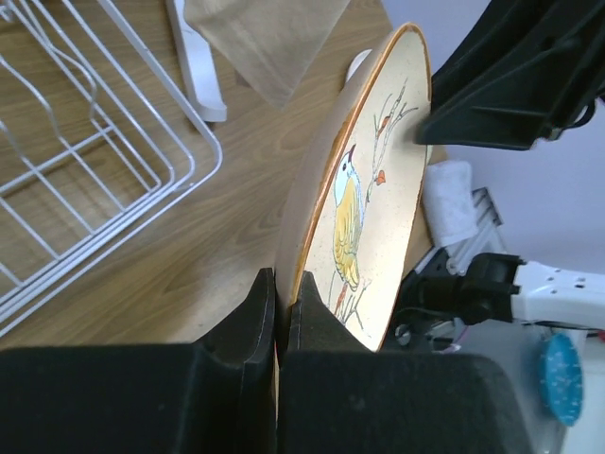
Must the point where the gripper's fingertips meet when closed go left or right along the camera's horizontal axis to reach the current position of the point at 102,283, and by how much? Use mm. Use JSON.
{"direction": "left", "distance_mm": 167}

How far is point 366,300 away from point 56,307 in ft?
0.80

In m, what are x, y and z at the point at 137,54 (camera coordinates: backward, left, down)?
(-0.363, 0.166, -0.175)

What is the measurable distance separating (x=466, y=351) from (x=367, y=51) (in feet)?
1.71

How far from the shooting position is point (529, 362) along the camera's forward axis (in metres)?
0.79

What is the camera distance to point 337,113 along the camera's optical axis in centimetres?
12.0

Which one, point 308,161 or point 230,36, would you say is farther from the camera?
point 230,36

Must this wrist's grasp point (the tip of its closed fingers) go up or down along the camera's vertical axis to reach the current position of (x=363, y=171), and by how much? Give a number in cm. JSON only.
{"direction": "up", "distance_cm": 4.9}

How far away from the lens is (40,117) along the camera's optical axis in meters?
0.30

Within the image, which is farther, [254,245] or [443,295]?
[443,295]

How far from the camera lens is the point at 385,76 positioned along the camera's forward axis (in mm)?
167

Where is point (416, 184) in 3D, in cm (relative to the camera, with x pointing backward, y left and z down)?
(-26.1, -7.9, -3.3)

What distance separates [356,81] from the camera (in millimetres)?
125

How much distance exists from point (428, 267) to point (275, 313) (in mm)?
548

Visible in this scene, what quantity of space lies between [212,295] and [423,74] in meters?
0.28

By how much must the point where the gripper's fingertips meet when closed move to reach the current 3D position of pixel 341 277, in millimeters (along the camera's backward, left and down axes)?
(-46, -26, 6)

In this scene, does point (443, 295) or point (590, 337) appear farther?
point (590, 337)

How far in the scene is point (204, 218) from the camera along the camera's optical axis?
15.06 inches

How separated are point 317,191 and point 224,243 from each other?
0.978 ft

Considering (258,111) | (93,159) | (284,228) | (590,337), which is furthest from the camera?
(590,337)

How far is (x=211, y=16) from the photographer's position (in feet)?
0.66

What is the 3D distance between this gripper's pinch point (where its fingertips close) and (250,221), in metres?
0.28

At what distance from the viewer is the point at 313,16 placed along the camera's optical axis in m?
0.21

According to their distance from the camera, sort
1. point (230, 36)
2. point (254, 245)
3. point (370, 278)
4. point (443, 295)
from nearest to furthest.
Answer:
point (230, 36) → point (370, 278) → point (254, 245) → point (443, 295)

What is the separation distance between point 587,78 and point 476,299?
331mm

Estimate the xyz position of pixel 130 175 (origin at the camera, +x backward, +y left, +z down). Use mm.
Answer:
(-342, 162, -52)

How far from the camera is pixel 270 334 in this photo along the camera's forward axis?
85 millimetres
